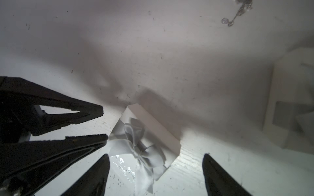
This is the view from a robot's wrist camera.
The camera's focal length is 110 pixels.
Of the surface at (66, 37) and the box at pixel (144, 136), the lower depth value goes to the box at pixel (144, 136).
Of the surface at (188, 83) and the surface at (124, 94), the lower depth value goes to the surface at (188, 83).
Of the surface at (81, 86) and the surface at (284, 36), the lower depth value goes to the surface at (284, 36).
